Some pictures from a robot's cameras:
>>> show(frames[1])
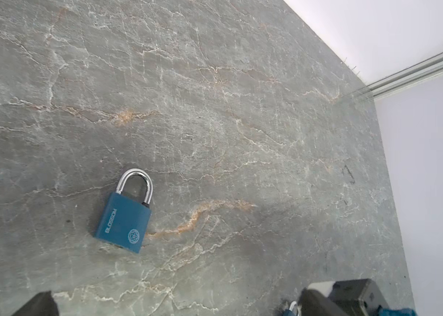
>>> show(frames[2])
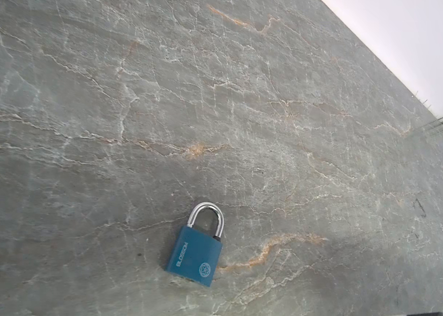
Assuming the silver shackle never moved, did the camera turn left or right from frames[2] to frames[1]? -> Right
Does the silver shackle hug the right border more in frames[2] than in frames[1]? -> Yes
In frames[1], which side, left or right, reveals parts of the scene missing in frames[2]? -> Right
